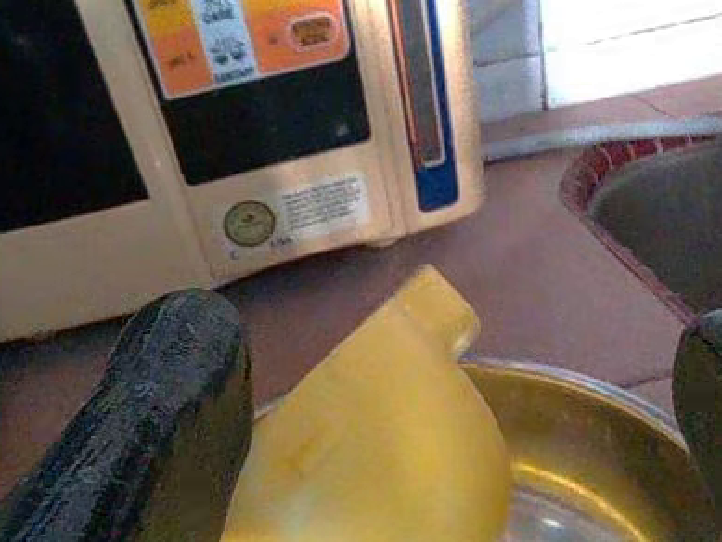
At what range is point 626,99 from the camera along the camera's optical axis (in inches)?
18.50

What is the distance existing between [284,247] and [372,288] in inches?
1.67

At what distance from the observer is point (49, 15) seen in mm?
245

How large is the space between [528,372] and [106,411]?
0.500 ft

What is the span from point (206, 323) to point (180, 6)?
0.616ft

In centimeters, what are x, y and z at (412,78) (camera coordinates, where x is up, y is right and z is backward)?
(7.1, 2.0, -28.3)

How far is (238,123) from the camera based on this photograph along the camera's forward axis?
0.273m

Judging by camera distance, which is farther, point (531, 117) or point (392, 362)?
point (531, 117)

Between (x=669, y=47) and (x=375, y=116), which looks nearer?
(x=375, y=116)

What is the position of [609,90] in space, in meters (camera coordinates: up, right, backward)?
(0.116, 0.160, -0.476)

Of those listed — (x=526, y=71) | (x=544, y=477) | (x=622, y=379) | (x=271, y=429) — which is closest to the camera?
(x=271, y=429)

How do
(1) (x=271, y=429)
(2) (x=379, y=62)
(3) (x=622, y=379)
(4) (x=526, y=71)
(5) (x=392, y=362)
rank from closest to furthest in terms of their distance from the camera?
(1) (x=271, y=429) < (5) (x=392, y=362) < (3) (x=622, y=379) < (2) (x=379, y=62) < (4) (x=526, y=71)

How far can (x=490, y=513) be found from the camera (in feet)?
0.444

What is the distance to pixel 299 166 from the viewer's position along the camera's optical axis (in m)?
0.285

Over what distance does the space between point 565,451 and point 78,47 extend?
0.647ft

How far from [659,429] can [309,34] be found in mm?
175

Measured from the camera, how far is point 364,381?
0.450 feet

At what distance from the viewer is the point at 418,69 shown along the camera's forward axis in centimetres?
28.3

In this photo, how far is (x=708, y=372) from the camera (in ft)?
0.288

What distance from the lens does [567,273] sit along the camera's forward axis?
1.003 ft

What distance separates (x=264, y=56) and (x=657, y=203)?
251mm

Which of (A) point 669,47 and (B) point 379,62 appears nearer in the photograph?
(B) point 379,62

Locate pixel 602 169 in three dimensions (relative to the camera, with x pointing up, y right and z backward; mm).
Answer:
(55, 132, -403)
